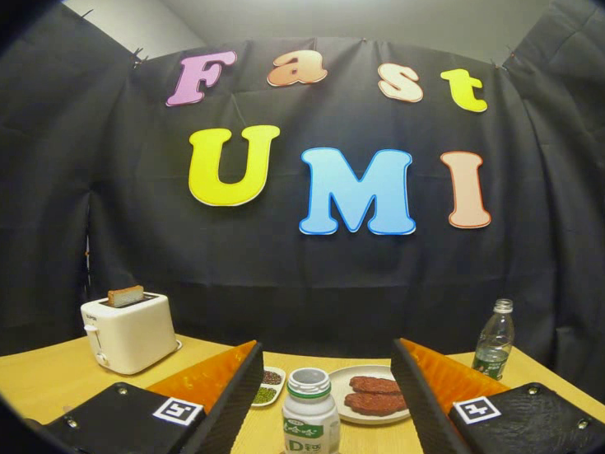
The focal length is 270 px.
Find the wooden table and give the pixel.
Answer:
[37,381]

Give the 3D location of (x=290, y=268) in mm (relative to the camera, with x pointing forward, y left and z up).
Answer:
(800, 38, -141)

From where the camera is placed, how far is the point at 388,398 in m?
0.361

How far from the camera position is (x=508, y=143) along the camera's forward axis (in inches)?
29.86

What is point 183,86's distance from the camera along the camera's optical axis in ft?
3.247

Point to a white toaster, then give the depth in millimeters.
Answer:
(129, 334), 437 millimeters

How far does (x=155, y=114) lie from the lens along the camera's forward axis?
0.986 metres

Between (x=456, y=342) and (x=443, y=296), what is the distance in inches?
7.82

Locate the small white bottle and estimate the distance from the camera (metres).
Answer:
(310,422), 0.173 metres

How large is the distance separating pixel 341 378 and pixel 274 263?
445 millimetres

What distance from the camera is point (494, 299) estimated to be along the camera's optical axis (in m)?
0.695

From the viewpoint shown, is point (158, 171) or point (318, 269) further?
point (158, 171)

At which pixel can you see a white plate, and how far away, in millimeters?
(343, 378), 457 millimeters

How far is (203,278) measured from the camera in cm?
83.5

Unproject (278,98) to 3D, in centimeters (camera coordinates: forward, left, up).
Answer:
(90.2, 10.1, 54.9)

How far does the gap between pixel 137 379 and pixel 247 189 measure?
27.60 inches

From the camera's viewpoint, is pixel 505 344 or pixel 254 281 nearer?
pixel 505 344

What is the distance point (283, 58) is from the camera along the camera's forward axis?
0.932m

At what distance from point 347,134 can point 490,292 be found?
76.5cm

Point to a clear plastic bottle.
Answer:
(494, 339)

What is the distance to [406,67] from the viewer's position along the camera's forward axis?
861 millimetres

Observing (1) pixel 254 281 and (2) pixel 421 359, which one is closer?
(2) pixel 421 359
